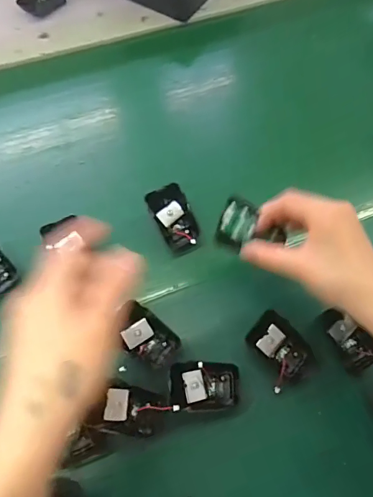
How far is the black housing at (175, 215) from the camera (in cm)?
45.8
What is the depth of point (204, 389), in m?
0.383
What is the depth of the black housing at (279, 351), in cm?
39.8
